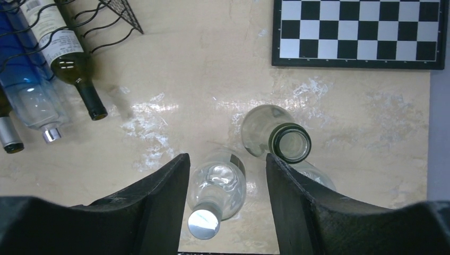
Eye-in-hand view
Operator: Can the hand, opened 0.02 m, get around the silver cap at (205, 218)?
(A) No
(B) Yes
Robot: A
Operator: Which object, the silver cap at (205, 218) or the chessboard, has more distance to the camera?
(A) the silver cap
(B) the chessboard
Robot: B
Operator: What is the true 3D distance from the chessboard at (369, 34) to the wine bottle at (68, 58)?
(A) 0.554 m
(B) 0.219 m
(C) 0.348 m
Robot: A
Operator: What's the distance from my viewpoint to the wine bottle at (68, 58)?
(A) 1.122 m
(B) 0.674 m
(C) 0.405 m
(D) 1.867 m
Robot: C
